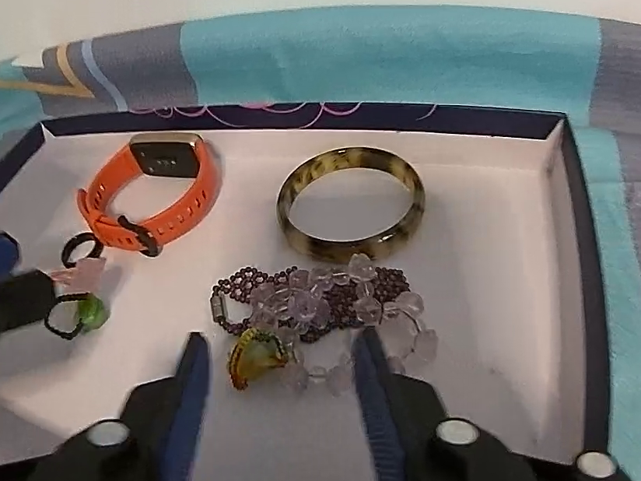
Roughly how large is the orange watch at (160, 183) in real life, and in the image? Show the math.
Physical size: about 6.7 cm
Edges: (101, 241), (205, 141)
Apparent size = sqrt((205 - 101)^2 + (241 - 141)^2) = 144 px
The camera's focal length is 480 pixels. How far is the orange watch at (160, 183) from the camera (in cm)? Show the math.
Depth = focal length * physical size / apparent size = 480 * 6.7 / 144 = 22.3 cm
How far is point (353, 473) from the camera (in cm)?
12.7
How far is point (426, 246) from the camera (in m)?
0.18
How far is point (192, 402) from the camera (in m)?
0.09
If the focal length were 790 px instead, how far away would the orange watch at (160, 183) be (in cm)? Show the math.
Depth = focal length * physical size / apparent size = 790 * 6.7 / 144 = 36.8 cm
